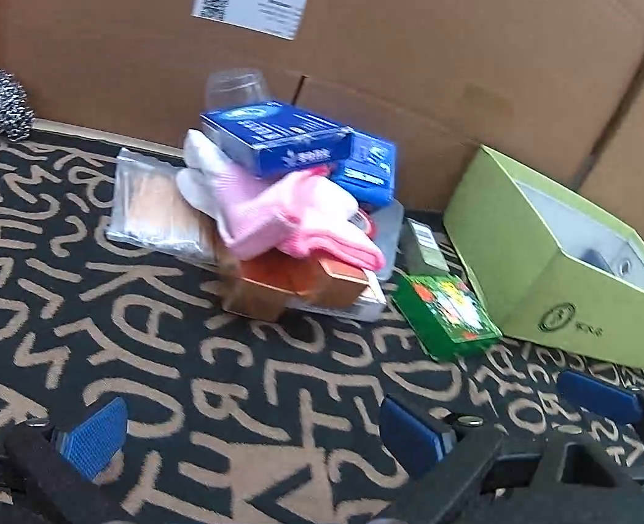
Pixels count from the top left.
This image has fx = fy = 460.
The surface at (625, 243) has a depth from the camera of 50 cm.
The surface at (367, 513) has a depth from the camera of 18 cm.
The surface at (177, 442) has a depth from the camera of 17 cm.
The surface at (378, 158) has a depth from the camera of 36 cm.
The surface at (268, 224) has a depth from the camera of 21 cm.
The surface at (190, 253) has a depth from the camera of 26 cm.
